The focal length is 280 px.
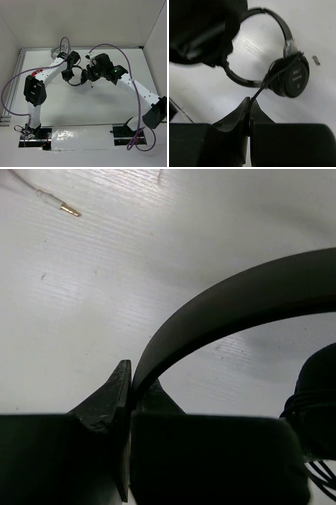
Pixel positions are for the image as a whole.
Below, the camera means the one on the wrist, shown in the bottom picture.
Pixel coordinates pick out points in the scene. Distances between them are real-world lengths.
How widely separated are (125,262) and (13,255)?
0.100 m

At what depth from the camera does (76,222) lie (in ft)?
0.714

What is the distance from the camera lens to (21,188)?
206mm

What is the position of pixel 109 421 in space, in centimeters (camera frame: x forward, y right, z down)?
(7.2, -1.6, 2.2)

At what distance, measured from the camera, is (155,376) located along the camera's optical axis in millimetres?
94

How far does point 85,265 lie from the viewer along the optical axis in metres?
0.234

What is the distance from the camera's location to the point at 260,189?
202 millimetres

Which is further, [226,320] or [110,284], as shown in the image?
[110,284]

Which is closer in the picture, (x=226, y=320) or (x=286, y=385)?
(x=226, y=320)

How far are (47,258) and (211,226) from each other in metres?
0.140

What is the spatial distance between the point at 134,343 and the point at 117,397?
17.6 centimetres

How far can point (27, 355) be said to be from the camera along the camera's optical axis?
0.938 feet

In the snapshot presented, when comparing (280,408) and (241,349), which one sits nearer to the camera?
(241,349)

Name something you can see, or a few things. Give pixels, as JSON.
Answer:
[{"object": "white cable", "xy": [59, 205]}]

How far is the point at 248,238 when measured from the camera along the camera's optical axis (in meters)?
0.218

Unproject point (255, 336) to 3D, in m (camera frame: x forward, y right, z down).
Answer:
(0.261, 0.080, 0.000)

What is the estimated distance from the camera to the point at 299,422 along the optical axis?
0.166 meters

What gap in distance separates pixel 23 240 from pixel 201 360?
19.5 centimetres
